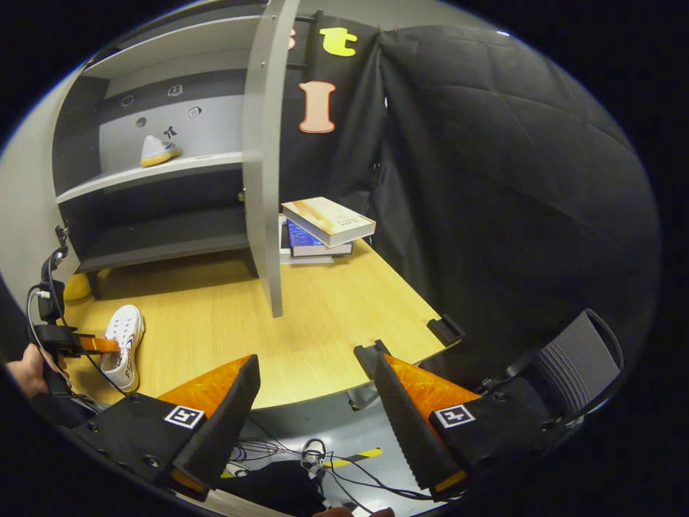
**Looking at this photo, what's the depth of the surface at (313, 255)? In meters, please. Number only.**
0.624

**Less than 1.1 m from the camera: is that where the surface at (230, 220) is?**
yep

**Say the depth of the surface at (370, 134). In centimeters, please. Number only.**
90.1

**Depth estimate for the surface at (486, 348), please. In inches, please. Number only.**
27.4

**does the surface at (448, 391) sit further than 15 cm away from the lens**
nope

